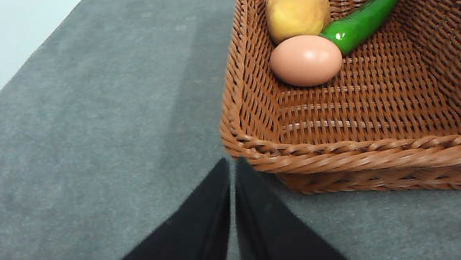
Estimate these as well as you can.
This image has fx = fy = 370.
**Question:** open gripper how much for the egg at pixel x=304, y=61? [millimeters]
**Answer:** around 42 mm

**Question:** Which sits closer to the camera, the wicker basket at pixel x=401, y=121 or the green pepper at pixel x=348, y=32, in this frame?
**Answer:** the wicker basket

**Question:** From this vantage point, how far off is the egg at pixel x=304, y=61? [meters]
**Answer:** around 0.303 m

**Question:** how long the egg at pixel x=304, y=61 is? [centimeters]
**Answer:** around 5.9 cm

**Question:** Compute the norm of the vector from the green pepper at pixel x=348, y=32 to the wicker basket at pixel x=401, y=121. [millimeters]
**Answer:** around 99 mm

